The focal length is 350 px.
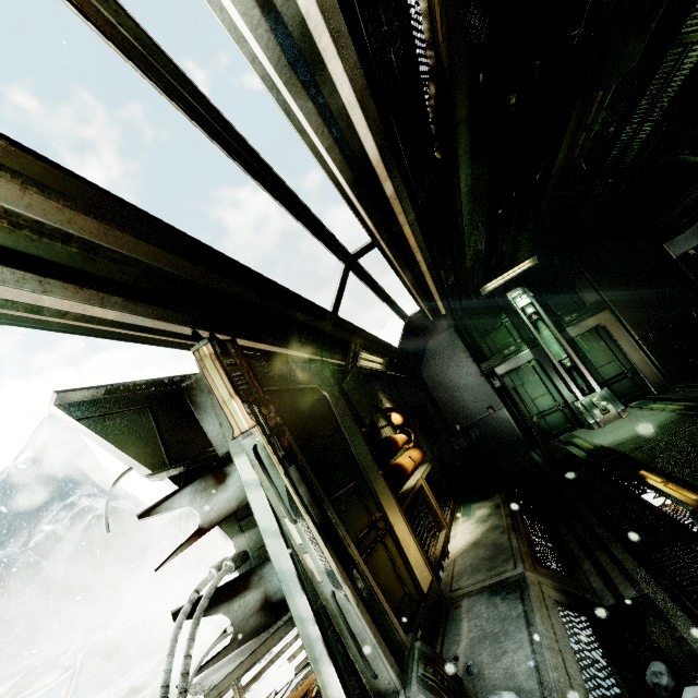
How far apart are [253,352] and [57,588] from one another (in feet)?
154

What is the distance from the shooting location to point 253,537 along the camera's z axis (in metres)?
2.57

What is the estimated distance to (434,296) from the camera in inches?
274

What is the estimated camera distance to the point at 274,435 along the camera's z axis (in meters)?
2.17

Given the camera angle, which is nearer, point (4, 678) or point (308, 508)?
point (308, 508)

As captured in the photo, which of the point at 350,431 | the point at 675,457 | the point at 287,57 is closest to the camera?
the point at 287,57

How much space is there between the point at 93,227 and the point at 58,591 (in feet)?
156

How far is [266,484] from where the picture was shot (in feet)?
6.89

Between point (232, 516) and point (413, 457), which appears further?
point (413, 457)

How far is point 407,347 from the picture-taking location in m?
8.27

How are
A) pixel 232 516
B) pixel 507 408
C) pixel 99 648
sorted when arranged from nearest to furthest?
pixel 232 516 → pixel 507 408 → pixel 99 648

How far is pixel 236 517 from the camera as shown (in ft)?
8.41

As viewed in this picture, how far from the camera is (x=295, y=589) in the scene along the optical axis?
2.06 m

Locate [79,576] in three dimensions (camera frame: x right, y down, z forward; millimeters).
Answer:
(-26804, 22581, 34656)

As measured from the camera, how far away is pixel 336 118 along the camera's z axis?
2.37m

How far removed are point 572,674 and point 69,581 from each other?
4775 centimetres

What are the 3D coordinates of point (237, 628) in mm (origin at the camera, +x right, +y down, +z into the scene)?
(-676, 1691, 2109)

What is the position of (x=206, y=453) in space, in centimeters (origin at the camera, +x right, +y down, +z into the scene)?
(-108, 79, 264)

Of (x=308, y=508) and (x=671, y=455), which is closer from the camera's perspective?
(x=308, y=508)

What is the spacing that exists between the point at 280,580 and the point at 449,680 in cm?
114

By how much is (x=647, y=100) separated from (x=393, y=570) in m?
6.36

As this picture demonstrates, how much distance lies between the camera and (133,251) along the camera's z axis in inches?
70.4

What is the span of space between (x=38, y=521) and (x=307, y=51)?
207 ft
